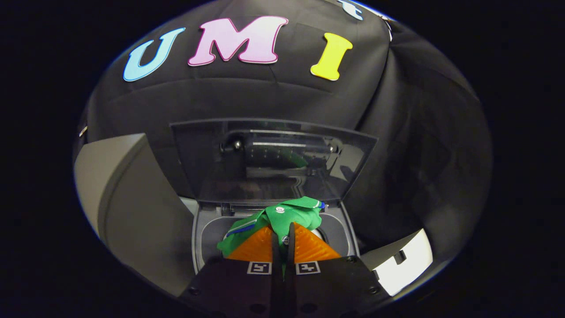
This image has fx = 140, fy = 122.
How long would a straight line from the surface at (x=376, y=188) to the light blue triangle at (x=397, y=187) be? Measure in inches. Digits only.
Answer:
No light blue triangle visible
Can you see a green garment? (Y/N)
Answer:
Y
